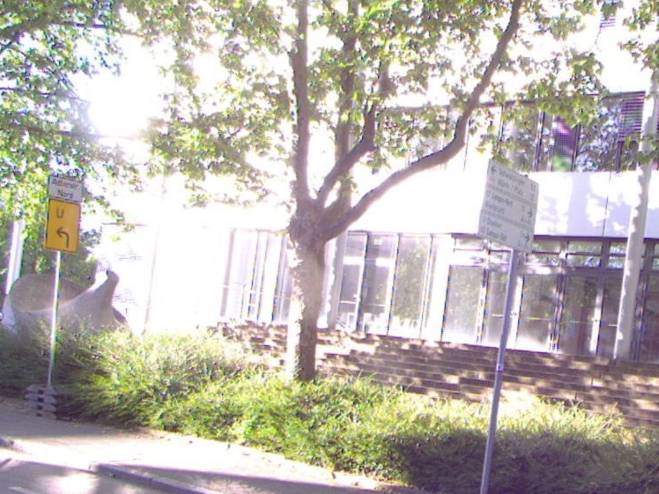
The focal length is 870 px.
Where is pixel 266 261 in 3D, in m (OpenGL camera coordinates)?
(-2.08, -0.55, -31.32)

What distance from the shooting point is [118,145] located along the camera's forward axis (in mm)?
20375

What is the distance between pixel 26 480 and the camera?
9075mm

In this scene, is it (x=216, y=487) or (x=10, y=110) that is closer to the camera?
(x=216, y=487)

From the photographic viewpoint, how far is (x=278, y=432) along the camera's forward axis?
36.9 feet

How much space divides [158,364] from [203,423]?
164 cm

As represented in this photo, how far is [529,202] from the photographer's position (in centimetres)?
916

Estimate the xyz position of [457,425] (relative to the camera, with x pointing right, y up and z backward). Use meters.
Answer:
(1.52, -2.05, -10.18)

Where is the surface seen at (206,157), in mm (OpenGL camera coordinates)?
(-1626, 1144, -12758)

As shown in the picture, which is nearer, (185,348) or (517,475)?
(517,475)

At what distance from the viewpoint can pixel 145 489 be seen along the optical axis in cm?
944

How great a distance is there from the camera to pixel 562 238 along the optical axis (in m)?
23.4

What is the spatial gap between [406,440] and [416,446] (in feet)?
0.44

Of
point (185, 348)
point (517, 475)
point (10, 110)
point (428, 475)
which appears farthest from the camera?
point (10, 110)

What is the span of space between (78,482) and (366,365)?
35.7ft

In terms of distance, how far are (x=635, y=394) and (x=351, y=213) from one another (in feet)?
23.1

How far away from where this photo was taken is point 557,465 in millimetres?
8977

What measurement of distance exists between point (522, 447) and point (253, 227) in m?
22.6

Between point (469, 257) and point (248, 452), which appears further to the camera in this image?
point (469, 257)

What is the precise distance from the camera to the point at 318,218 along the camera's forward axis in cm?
1219

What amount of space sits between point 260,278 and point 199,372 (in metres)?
19.5

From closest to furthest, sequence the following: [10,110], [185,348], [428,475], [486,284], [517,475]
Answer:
1. [517,475]
2. [428,475]
3. [185,348]
4. [10,110]
5. [486,284]

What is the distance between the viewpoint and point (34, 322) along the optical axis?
654 inches
